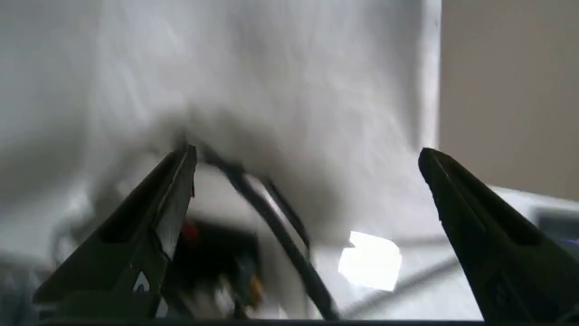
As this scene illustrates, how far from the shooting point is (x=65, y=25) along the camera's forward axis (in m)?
0.68

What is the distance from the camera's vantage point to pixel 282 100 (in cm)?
77.6

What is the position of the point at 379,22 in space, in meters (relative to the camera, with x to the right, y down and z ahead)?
(0.234, -0.356, 0.755)

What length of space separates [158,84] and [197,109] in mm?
131

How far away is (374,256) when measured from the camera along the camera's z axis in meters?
0.75

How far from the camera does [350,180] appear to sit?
2.460 ft

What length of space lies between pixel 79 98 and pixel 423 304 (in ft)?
3.37

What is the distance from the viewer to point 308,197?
2.492ft

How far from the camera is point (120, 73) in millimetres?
821

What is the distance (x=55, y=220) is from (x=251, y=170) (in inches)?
21.33

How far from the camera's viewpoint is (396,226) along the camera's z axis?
0.74m

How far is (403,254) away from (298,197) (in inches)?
11.78

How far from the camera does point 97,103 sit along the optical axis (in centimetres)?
81.7

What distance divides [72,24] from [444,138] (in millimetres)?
928

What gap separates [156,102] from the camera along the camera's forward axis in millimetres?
812

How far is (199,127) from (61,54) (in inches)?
13.75

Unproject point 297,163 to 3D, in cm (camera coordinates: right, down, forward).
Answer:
(2.4, 0.5, 76.6)

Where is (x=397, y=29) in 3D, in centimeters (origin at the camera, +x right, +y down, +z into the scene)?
(27.9, -33.6, 75.0)
